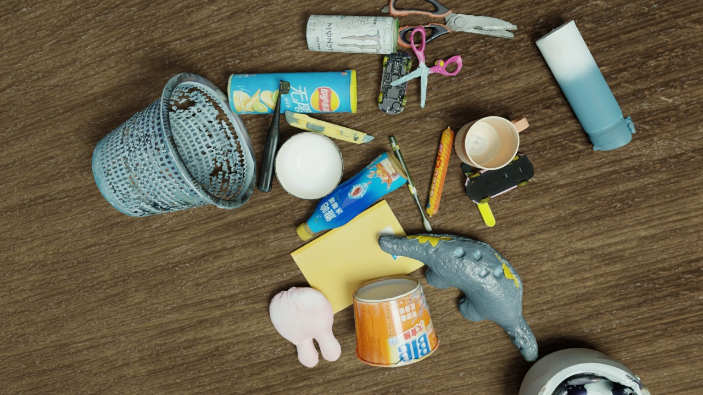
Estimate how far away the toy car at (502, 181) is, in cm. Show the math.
Opposite edges: (464, 184), (534, 171)
Physical size across the view ≈ 12.2 cm
Size in pixels = √((534 - 464)² + (184 - 171)²) = 71 px
Focal length ≈ 500 px
Depth = focal length × physical size / size in pixels = 500 × 12.2 / 71 = 85.9 cm
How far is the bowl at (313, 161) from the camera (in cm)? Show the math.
Opposite edges: (274, 165), (343, 165)
Physical size across the view ≈ 11.9 cm
Size in pixels = 343 - 274 = 69 px
Depth = focal length × physical size / size in pixels = 500 × 11.9 / 69 = 86.2 cm
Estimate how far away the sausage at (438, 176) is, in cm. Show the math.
Opposite edges: (449, 127), (431, 216)
Physical size across the view ≈ 16.1 cm
Size in pixels = √((449 - 431)² + (216 - 127)²) = 91 px
Depth = focal length × physical size / size in pixels = 500 × 16.1 / 91 = 88.5 cm
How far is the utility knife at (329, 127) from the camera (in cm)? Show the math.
Opposite edges: (284, 115), (371, 141)
Physical size across the view ≈ 15.5 cm
Size in pixels = √((371 - 284)² + (141 - 115)²) = 91 px
Depth = focal length × physical size / size in pixels = 500 × 15.5 / 91 = 85.2 cm
